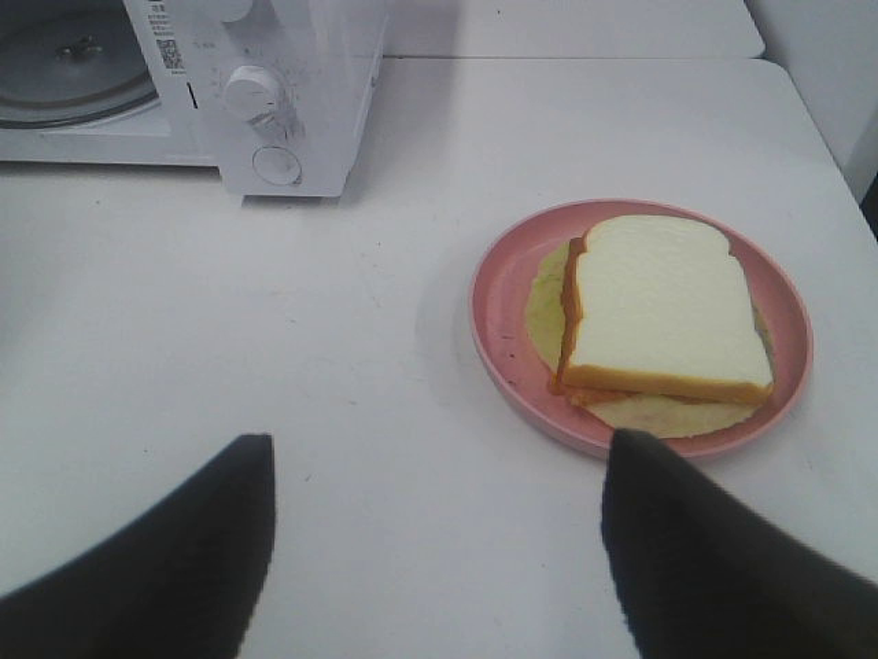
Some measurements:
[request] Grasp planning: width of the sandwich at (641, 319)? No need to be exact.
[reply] About 5 in.
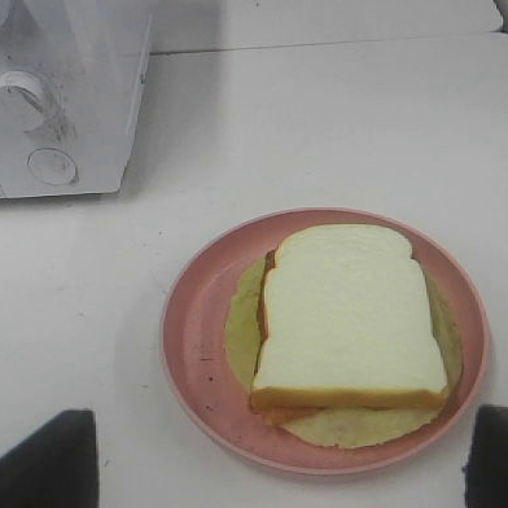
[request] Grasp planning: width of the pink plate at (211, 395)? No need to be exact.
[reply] About 8 in.
